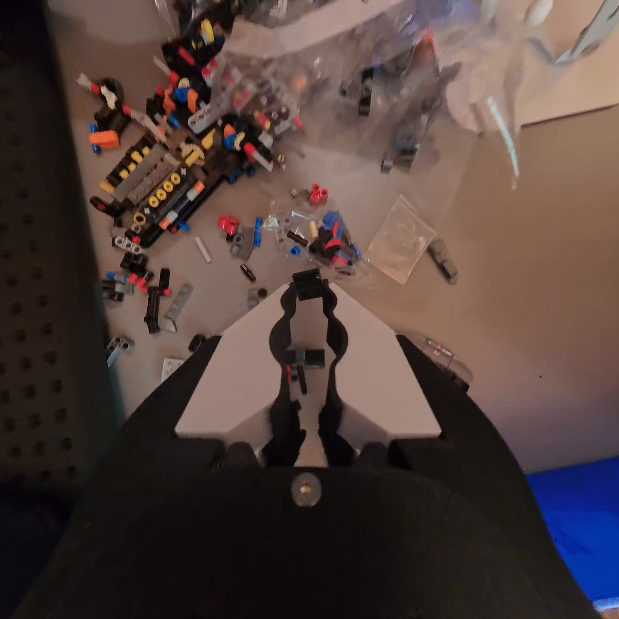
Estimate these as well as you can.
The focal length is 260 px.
In this image, the depth of the surface at (x=408, y=508) is roughly 4.7 cm.
The actual distance between the surface at (x=414, y=416) and the empty small bag at (x=402, y=239) is close to 18.8 cm.
In camera coordinates, the empty small bag at (x=402, y=239) has a depth of 22.5 cm.
As the crow flies, the surface at (x=121, y=99) to the surface at (x=408, y=508) is 33.7 cm.
